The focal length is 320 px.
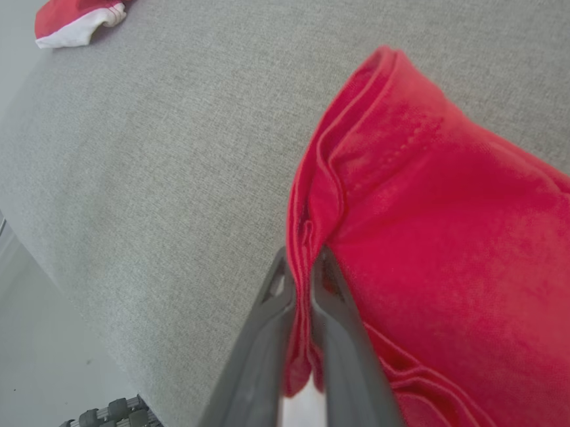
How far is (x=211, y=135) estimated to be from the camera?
0.198 m

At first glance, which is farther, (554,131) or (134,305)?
(134,305)

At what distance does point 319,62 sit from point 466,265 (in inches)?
5.12

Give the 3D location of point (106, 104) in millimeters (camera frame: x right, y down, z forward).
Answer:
(-141, -86, 275)

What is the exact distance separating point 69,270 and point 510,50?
297mm

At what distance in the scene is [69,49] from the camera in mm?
357

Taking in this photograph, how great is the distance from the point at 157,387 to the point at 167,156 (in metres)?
0.137

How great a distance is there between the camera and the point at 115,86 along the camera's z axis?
0.906ft

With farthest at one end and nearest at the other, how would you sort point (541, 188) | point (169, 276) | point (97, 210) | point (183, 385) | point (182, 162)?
1. point (97, 210)
2. point (182, 162)
3. point (169, 276)
4. point (183, 385)
5. point (541, 188)

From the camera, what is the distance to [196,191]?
0.626ft

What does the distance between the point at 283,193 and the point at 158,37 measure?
191 millimetres

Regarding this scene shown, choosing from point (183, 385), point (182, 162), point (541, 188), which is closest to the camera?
point (541, 188)

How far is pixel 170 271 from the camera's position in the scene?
18.4 centimetres

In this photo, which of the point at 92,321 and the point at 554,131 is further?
the point at 92,321

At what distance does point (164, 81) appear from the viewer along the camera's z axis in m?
0.242

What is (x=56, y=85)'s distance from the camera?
1.126ft

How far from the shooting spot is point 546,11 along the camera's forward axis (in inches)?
5.16

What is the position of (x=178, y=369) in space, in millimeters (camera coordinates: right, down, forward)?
(-55, 81, 164)

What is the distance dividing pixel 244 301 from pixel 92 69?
10.80 inches

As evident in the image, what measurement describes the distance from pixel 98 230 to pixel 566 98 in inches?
10.58

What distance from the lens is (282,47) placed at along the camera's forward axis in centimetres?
19.4

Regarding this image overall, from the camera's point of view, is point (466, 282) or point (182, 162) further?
point (182, 162)

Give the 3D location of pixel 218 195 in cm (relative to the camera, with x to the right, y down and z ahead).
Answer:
(-3.6, -0.9, 18.1)
